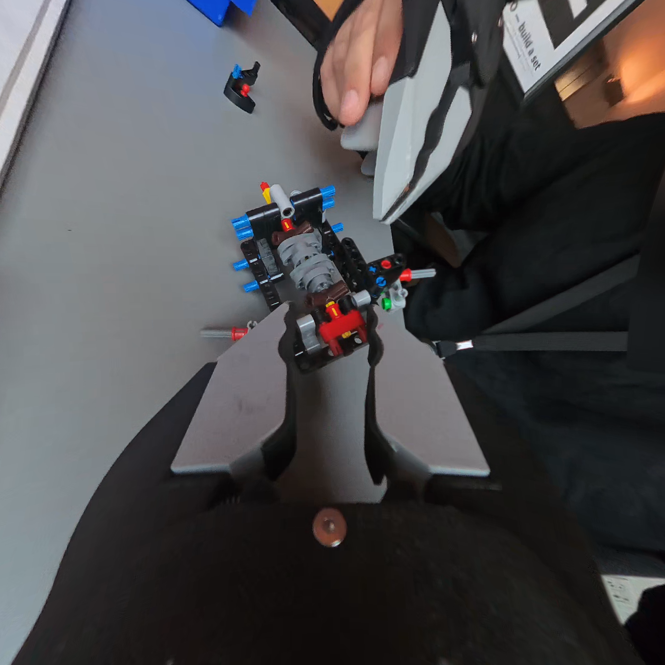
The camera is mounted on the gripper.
(1) What's the distance to the spot at pixel (236, 242) from the camera position in cm? Tell me briefly.
Solution: Looks like 18.1 cm.
(2) Depth of the spot at pixel (613, 194) from the viewer in cm? Answer in a sentence.
Solution: Its depth is about 25.3 cm.
(3) Estimate the distance from the camera to the spot at pixel (370, 250). I need it in cm. Tell me briefly.
Solution: Depth: 29.4 cm.
(4) Estimate the distance that separates the spot at pixel (236, 242) and the spot at pixel (6, 220). I need it in cm. Tell me briefly.
Solution: 9.8 cm or so.
